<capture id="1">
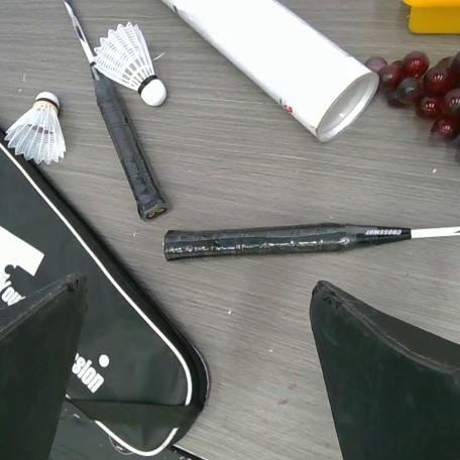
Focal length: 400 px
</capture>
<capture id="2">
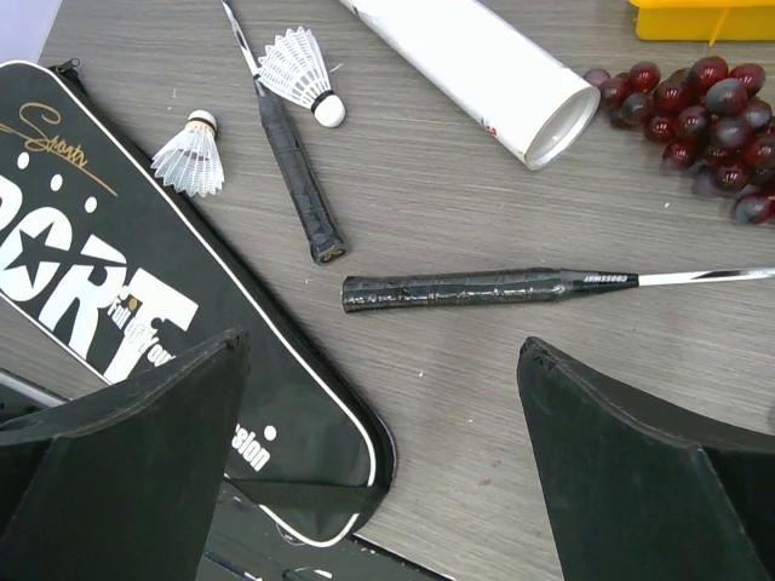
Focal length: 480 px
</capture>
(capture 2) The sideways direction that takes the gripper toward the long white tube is right.
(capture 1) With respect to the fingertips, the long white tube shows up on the right side of the frame.
